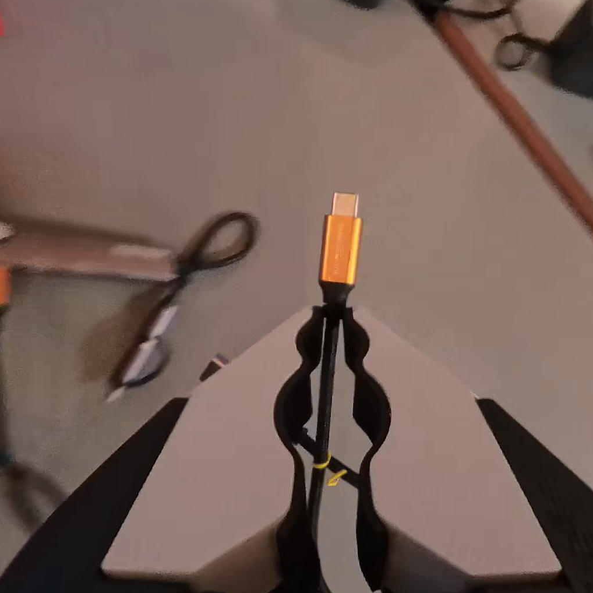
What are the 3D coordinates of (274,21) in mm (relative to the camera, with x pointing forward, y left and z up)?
(339, 12, 177)

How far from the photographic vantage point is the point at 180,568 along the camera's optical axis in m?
0.062

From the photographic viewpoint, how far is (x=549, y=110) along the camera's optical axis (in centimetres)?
34.6

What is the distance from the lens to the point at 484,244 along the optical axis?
0.307 meters

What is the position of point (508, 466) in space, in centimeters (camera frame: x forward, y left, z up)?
(7.4, -3.6, -3.0)

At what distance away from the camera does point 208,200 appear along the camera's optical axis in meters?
0.295

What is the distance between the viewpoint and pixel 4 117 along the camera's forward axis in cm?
29.6

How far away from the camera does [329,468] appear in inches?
9.27

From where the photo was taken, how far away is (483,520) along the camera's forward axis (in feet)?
0.214

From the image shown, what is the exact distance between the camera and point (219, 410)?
0.093 metres

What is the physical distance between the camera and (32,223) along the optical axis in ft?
0.916
